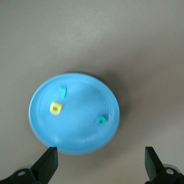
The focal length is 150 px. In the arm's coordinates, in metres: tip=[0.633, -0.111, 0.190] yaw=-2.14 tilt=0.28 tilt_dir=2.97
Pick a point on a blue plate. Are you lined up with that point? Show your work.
Blue plate: at (74, 113)
Spot straight below the gripper: (97, 94)
Offset right in the picture ≈ -0.055 m
Offset up in the picture ≈ -0.045 m
Picture right, in the arm's axes = (cos(yaw), sin(yaw)) = (cos(-2.14), sin(-2.14)) = (-0.539, -0.842)
Picture up, in the arm's axes = (-sin(yaw), cos(yaw)) = (0.842, -0.539)
Move = offset right * picture right + offset up * picture up = -0.055 * (-0.539, -0.842) + (-0.045) * (0.842, -0.539) = (-0.008, 0.071) m
New position = tip + move = (0.633, -0.111) + (-0.008, 0.071) = (0.625, -0.040) m
Length of the move = sqrt((-0.008)^2 + 0.071^2) = 0.071 m
Lined up (within 0.02 m)? 0.071 >= 0.02, so no
